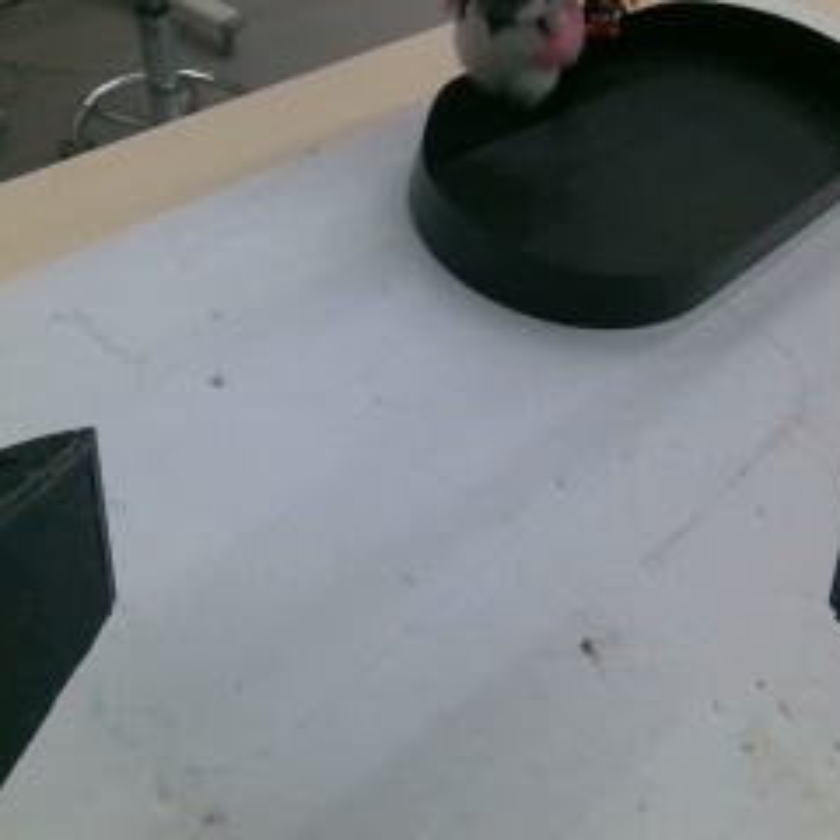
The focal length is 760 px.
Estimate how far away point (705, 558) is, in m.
0.250
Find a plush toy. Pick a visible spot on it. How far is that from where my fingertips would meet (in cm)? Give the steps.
Where the fingertips would meet: at (460, 470), depth ≈ 11.4 cm
Plush toy: at (523, 36), depth ≈ 33.2 cm
Ahead = object depth - fingertip depth = 33.2 - 11.4 = 21.8 cm
Right of the fingertips ≈ 4.6 cm
Down from the fingertips ≈ -17.6 cm
Straight-line distance = √(ahead² + right² + down²) = √(21.8² + 4.6² + (-17.6)²) = 28.4 cm
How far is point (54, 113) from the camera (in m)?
1.431
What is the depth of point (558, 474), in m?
0.264
